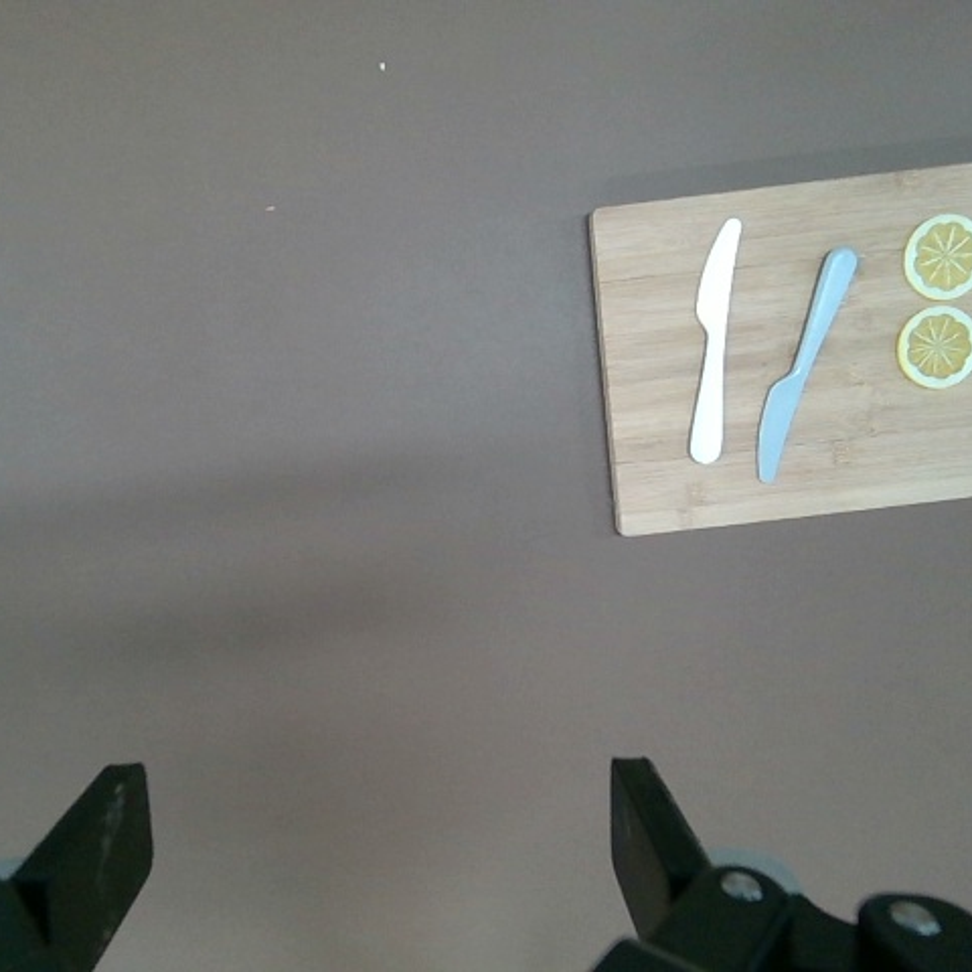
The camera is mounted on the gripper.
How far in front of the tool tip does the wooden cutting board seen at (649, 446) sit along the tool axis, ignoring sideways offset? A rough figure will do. 41 centimeters.
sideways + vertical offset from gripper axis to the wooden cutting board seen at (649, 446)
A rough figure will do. Right 17 centimeters, then up 4 centimeters.
